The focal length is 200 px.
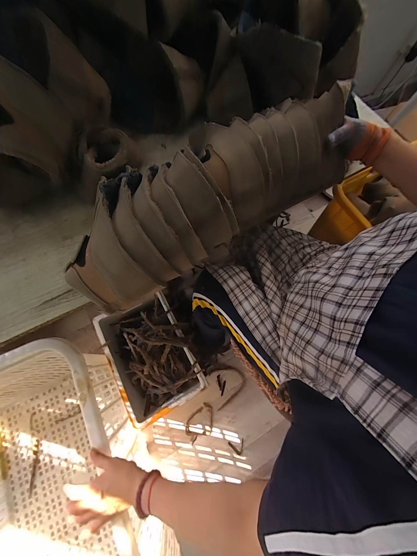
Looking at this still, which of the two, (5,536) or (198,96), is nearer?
(198,96)

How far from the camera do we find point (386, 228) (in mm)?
266

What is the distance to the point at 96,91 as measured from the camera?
1.317 feet

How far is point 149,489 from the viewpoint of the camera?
347 mm

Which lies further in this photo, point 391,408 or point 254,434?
point 254,434

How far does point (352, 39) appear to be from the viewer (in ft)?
1.576

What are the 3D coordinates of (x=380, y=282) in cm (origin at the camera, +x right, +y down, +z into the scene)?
(17.3, 0.4, 20.5)

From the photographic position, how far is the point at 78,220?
454 millimetres

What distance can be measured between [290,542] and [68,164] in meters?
0.605

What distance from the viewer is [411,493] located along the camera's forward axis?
0.386ft

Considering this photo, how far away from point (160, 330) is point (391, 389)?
0.646 m

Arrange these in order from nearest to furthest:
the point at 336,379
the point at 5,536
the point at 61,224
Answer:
the point at 336,379 < the point at 61,224 < the point at 5,536

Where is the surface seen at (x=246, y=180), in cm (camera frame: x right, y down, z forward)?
(6.4, -16.4, 34.3)

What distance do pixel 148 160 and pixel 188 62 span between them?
9.78 inches

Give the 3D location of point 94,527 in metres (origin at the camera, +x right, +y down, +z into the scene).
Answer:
(-0.205, 0.448, 0.366)

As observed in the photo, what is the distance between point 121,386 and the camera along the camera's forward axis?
675 millimetres

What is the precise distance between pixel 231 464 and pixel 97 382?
1.973 feet

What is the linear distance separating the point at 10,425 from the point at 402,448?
3.892 ft

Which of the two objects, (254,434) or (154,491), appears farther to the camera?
(254,434)

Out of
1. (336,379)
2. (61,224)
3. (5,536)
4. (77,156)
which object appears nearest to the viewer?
(336,379)

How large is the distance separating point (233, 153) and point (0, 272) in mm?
492

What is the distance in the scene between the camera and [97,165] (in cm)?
37.3

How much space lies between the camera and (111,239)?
286 millimetres
